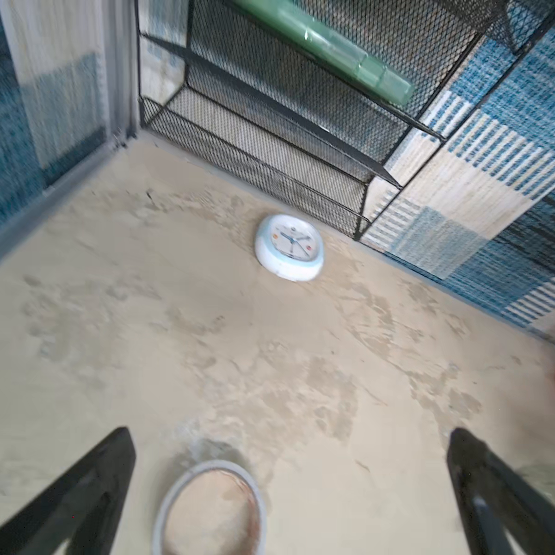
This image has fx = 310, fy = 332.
Lining up the fingers on the tape roll at [208, 509] means moving them 70 millimeters left and 198 millimeters down.
The camera sees the tape roll at [208, 509] at a depth of 260 millimeters.
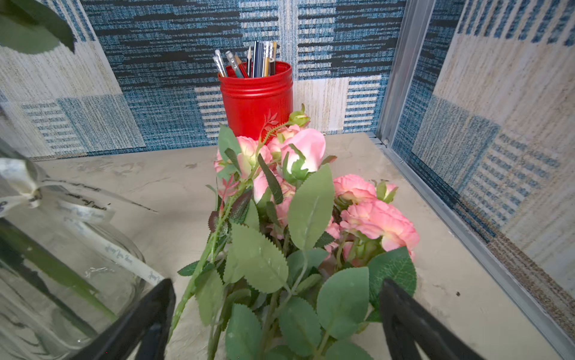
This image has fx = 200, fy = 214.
The camera sees the vase at [62, 264] at a depth of 156 millimeters.
